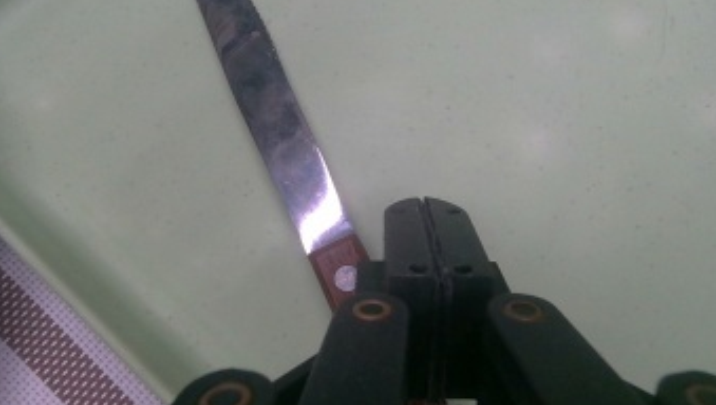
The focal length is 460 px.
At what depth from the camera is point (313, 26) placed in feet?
0.428

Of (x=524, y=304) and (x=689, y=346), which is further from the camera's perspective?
(x=689, y=346)

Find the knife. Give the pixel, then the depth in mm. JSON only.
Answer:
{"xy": [267, 117], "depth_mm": 124}

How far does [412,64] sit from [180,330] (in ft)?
0.301

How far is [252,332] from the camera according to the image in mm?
111

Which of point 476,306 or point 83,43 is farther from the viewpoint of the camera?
point 83,43

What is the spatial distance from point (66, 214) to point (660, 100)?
0.527 ft

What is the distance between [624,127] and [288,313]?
3.97 inches

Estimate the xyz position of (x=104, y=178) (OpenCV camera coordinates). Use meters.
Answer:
(-0.066, -0.006, 0.122)

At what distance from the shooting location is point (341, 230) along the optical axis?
0.378 ft

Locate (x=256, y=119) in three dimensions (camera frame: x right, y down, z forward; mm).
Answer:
(-27, -22, 124)

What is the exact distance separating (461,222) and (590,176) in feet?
0.165

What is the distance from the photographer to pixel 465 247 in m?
0.082

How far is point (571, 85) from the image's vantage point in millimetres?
124

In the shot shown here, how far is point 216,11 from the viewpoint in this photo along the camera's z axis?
132 mm

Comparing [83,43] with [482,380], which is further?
[83,43]

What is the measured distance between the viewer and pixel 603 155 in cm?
11.9

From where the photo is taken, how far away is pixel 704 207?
116 mm
